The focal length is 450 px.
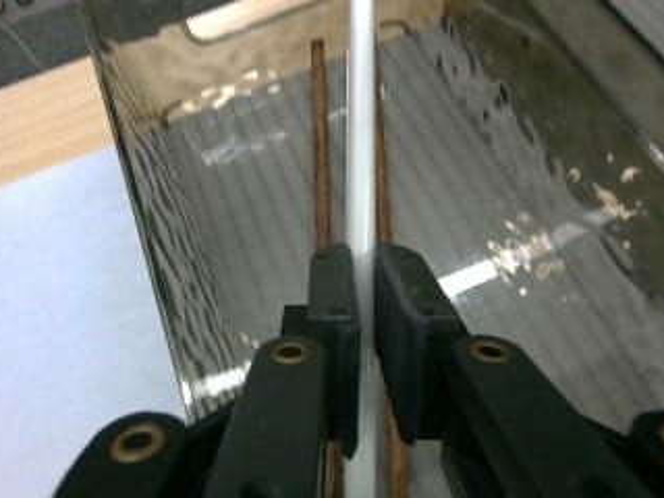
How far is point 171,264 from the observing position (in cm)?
15.3

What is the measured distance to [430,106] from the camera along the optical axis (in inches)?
9.26

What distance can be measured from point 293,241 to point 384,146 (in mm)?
68

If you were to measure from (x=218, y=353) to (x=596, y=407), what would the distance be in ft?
0.485

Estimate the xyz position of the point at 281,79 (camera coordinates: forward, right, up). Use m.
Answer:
(0.251, -0.028, 0.094)

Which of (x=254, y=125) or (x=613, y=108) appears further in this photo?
(x=254, y=125)

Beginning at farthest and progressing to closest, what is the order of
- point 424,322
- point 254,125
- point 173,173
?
point 254,125 → point 173,173 → point 424,322

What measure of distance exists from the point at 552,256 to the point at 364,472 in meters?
0.148

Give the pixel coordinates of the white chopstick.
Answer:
(362, 125)

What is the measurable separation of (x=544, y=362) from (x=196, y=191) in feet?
0.587

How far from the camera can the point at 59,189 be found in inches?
9.34

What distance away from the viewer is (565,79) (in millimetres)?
158

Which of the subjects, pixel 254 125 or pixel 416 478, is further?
pixel 254 125

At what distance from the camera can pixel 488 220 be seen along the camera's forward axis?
0.209 metres

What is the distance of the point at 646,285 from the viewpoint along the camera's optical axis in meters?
0.159

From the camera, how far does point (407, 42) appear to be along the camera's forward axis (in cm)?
25.2

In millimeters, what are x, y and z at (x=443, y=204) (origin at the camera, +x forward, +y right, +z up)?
(214, 52, 21)

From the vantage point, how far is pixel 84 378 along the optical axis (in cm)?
19.8
